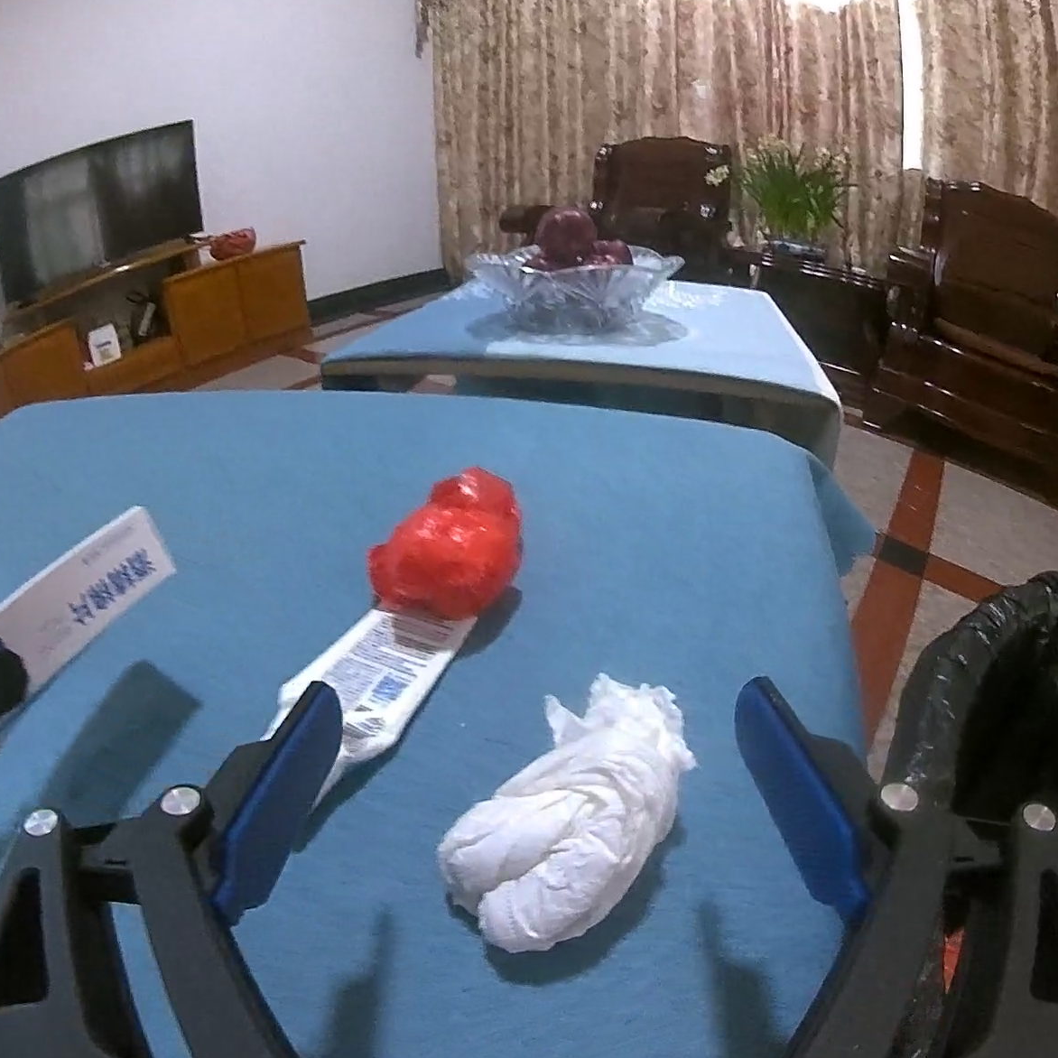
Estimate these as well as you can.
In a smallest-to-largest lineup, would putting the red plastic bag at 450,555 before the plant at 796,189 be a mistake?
No.
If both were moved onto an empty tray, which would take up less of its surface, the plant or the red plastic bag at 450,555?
The red plastic bag.
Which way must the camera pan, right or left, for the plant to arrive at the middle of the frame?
Right.
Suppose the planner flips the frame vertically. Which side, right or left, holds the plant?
Right.
